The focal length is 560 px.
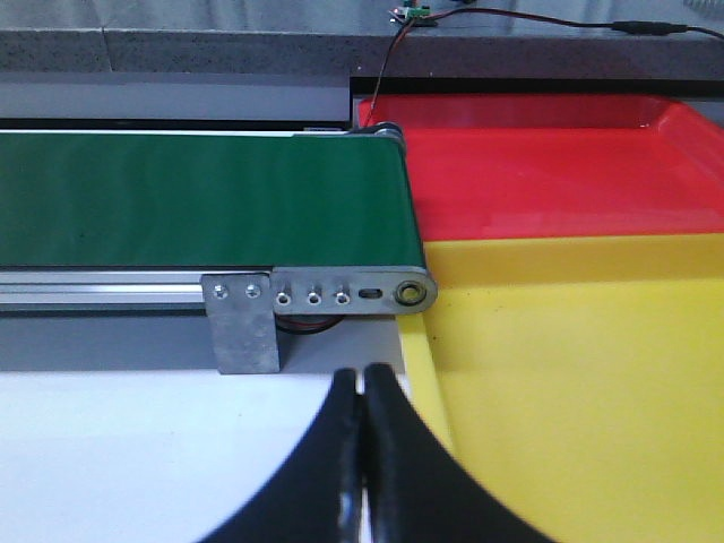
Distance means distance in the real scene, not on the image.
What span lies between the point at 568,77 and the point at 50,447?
504mm

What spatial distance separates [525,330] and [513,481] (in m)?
0.101

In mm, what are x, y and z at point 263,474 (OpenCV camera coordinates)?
(-44, 99, 258)

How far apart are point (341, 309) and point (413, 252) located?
0.152 feet

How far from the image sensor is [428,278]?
0.884 feet

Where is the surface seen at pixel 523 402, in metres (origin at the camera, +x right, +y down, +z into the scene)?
(0.085, 0.074, 0.290)

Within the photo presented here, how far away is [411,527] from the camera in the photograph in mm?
62

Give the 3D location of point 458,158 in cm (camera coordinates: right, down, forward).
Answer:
(9.2, -9.1, 51.3)

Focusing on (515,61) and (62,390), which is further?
(515,61)

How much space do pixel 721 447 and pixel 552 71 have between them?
1.199 ft

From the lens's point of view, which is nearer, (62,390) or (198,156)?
(62,390)

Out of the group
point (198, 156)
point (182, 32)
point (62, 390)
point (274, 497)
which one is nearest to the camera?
point (274, 497)

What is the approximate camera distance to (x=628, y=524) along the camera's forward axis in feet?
0.787

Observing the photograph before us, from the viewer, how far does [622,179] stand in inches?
19.23

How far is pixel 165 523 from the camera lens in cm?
23.8

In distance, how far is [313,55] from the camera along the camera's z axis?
0.506 m

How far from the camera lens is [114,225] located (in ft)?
0.967

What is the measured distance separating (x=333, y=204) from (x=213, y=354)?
4.29 inches

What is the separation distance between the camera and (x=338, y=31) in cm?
50.5

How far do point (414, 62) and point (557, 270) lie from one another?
0.830 ft

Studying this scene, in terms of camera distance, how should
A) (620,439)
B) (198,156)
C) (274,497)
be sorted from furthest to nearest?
(198,156) → (620,439) → (274,497)

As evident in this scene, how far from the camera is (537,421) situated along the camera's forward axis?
0.281 metres

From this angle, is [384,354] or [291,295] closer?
[291,295]
